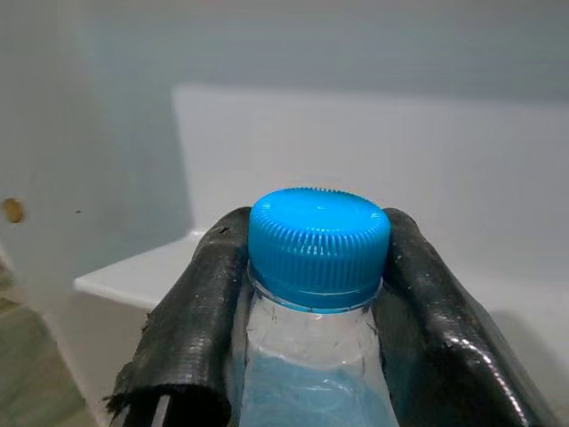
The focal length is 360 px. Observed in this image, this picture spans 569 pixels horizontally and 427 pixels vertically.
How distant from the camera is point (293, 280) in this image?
0.224ft

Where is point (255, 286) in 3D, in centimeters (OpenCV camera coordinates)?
(-0.6, 1.6, 7.4)

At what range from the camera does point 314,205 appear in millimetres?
75

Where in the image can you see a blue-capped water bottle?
(319, 258)

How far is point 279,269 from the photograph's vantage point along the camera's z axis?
2.70 inches

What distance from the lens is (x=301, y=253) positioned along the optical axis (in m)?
0.066

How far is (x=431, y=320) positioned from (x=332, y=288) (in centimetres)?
1.8

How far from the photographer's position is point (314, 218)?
70 millimetres

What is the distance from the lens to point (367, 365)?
0.244ft

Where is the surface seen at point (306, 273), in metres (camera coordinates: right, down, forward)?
(0.004, 0.012, 0.067)

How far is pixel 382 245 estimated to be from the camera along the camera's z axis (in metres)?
0.070

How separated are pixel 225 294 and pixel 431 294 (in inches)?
1.42

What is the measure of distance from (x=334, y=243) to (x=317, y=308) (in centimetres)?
1.4

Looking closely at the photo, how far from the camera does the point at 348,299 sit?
0.070m
